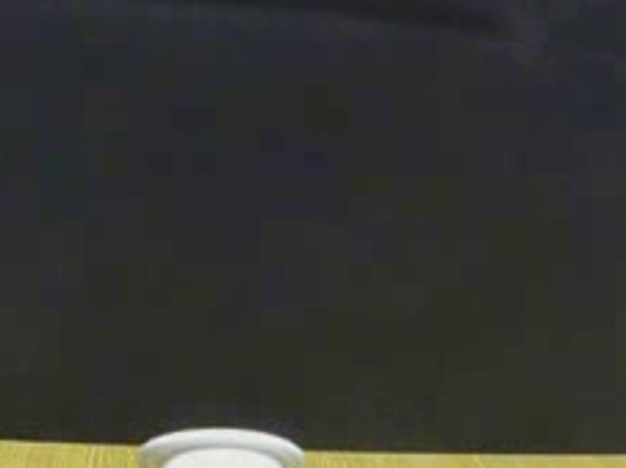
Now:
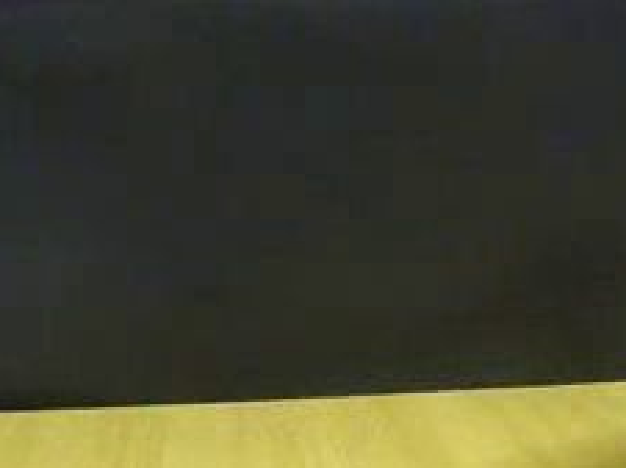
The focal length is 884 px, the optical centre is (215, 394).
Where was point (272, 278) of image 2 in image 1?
[36, 322]
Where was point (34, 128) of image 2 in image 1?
out of view
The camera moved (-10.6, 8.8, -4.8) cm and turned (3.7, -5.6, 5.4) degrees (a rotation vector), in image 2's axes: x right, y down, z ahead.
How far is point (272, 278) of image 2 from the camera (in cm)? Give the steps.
In image 1: (36, 322)
Lens distortion: too large to triangulate
Depth ≈ 63.4 cm
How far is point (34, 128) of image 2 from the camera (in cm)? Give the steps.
In image 1: out of view, so can't triangulate
Depth ≈ 59.9 cm
